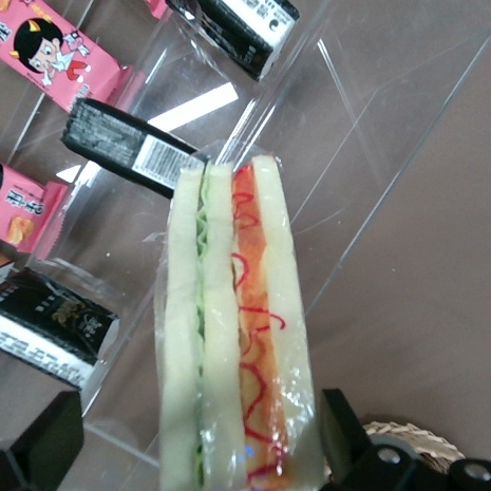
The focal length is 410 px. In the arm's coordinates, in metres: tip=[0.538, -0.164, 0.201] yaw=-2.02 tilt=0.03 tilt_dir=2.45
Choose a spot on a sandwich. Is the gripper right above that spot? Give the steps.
Sandwich: pixel (230, 339)
Going straight down, the gripper lands at: (205, 393)
Error right in the picture ~ 0.010 m
Error up in the picture ~ 0.025 m
Picture right, in the arm's axes = (cos(yaw), sin(yaw)) = (cos(-2.02), sin(-2.02)) = (-0.434, -0.901)
Picture up, in the arm's axes = (-sin(yaw), cos(yaw)) = (0.901, -0.434)
Move = error right * picture right + error up * picture up = 0.010 * (-0.434, -0.901) + 0.025 * (0.901, -0.434) = (0.018, -0.020) m
Goal = tip + move = (0.538, -0.164) + (0.018, -0.020) = (0.556, -0.184) m
Length of the move = sqrt(0.018**2 + (-0.020)**2) = 0.027 m
Lined up (within 0.02 m)? 0.027 >= 0.02, so no
